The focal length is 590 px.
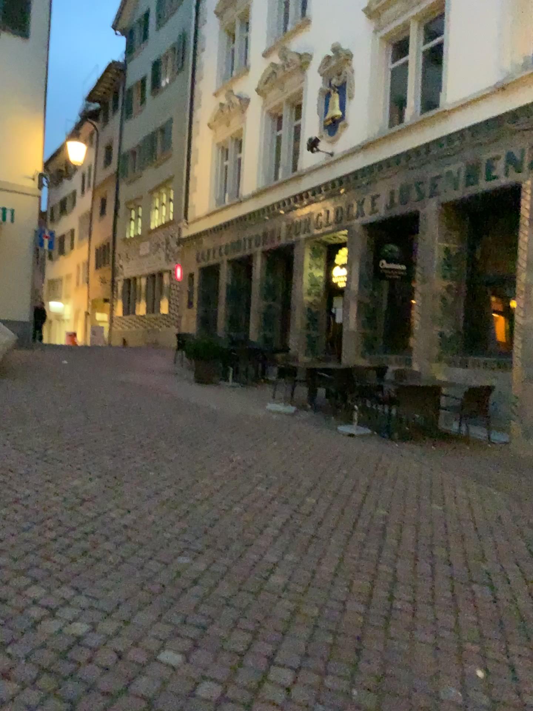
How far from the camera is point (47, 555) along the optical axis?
9.88ft

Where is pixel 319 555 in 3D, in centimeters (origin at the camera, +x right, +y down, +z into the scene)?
(32, 124, 350)

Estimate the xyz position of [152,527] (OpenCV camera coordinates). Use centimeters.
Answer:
(-68, 109, 356)

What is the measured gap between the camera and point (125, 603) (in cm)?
264

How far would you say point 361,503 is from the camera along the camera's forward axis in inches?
185

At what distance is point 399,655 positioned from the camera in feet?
8.24

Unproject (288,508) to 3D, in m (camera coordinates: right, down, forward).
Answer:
(0.17, 1.18, 4.32)

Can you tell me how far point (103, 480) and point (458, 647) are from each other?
2.67 metres

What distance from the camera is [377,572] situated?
335 centimetres

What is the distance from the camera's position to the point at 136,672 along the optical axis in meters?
2.17

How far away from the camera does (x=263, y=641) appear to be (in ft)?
8.17

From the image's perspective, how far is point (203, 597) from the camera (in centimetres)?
280

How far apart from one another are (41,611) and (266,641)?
0.96 meters

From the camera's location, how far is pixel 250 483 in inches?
189
